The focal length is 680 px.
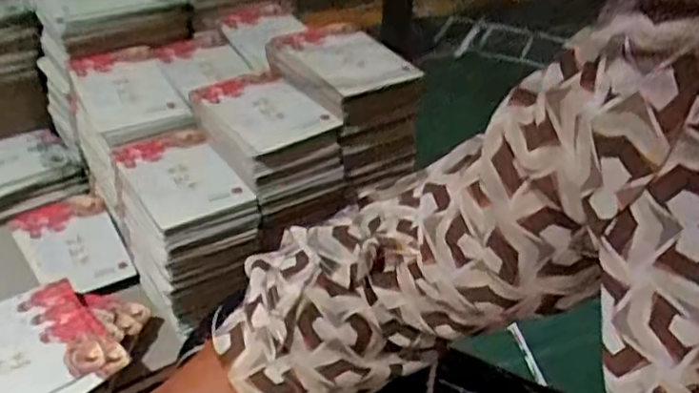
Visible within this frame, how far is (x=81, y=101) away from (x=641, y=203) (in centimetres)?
59.1

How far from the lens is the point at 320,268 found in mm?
385

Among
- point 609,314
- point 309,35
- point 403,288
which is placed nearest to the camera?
point 609,314

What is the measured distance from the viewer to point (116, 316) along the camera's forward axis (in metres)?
0.638

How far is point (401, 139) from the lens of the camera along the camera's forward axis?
0.656 m

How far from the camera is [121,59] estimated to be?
2.385 ft

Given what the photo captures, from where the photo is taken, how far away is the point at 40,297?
62.6 centimetres

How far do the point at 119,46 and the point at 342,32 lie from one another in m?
0.243

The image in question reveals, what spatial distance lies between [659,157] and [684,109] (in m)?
0.020

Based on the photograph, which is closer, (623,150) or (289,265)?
(623,150)

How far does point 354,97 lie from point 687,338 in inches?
15.29

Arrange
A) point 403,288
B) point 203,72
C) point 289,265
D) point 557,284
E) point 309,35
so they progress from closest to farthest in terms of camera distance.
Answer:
point 557,284, point 403,288, point 289,265, point 309,35, point 203,72

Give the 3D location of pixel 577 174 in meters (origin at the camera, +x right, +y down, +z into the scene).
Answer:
(0.092, -0.009, 0.274)

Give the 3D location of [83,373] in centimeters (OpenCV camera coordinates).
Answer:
(-22.4, 14.9, 57.1)

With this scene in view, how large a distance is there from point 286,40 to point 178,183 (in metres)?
0.168

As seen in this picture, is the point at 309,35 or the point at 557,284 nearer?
the point at 557,284

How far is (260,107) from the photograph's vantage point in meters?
0.629

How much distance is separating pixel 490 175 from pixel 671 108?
3.48 inches

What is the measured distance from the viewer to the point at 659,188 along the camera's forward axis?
0.253 metres

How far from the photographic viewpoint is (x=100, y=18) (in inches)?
27.66

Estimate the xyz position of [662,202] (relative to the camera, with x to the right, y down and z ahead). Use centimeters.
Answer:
(11.7, 0.2, 25.4)

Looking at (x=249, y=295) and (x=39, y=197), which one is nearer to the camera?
(x=249, y=295)

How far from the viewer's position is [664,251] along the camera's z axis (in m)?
0.262
